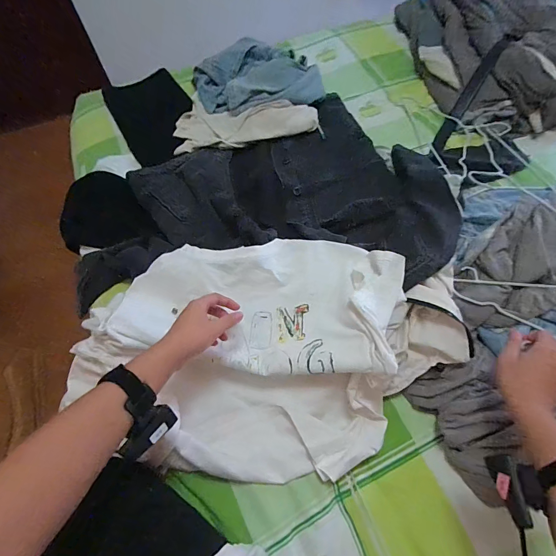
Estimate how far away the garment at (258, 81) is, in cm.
96.0
